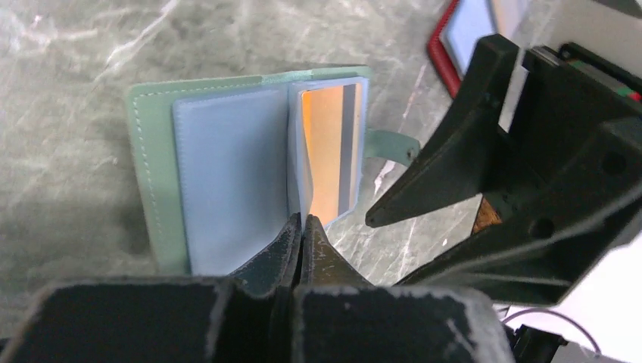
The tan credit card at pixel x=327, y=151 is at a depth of 8 inches.
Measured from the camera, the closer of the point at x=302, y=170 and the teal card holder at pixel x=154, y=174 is the teal card holder at pixel x=154, y=174.
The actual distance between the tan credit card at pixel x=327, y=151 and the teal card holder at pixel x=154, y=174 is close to 4 inches.
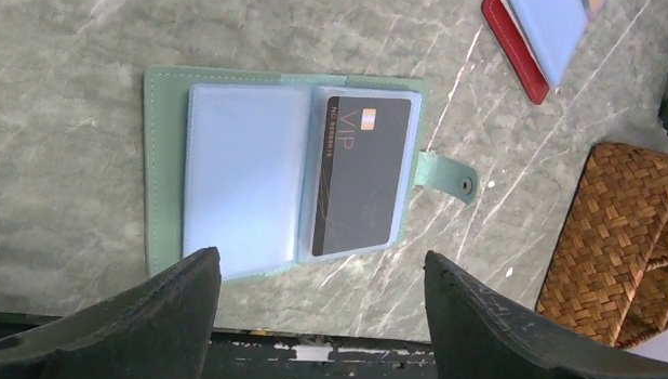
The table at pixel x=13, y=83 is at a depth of 6 inches.
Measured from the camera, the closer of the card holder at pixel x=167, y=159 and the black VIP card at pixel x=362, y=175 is the card holder.
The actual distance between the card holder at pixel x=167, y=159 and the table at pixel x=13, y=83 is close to 2 inches.
